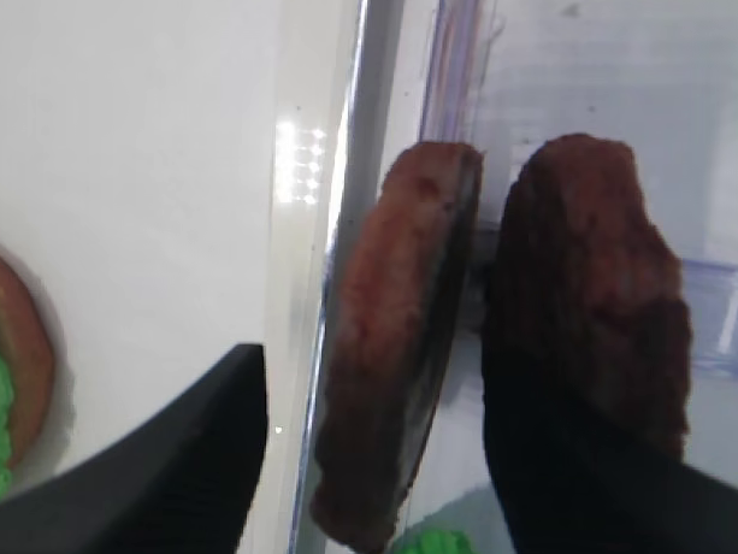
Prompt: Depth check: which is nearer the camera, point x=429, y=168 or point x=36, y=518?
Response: point x=36, y=518

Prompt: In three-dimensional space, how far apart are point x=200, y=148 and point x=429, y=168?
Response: 98 millimetres

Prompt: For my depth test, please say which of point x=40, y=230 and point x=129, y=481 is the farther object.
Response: point x=40, y=230

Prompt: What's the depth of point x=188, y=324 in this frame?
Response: 198 millimetres

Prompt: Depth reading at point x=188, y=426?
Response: 85 millimetres

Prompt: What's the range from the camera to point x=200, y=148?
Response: 185 millimetres

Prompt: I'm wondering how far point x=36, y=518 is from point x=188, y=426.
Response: 25 millimetres

